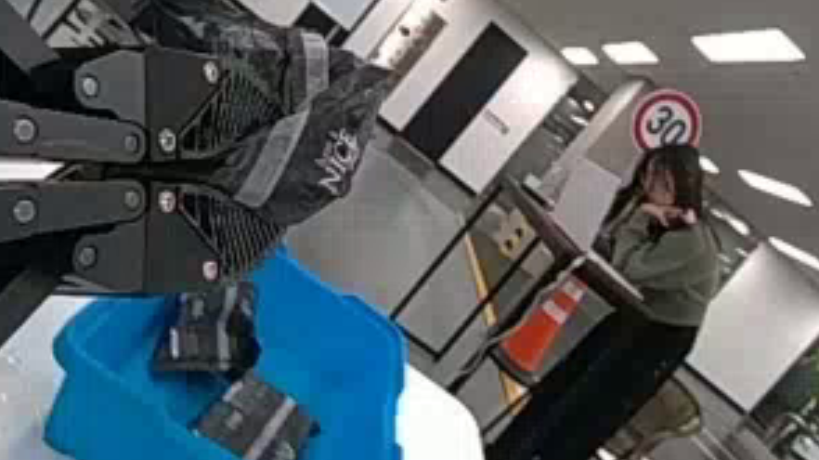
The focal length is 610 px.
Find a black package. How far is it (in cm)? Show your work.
Pixel: (257, 425)
Endpoints: (221, 401), (303, 454)
Apparent size = √((303 − 221)² + (454 − 401)²) = 98 px
Actual size ≈ 7.8 cm
Distance = focal length × actual size / apparent size = 610 × 7.8 / 98 = 48.6 cm
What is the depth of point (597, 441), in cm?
187.0
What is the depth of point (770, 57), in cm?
401.4
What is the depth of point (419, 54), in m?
7.239
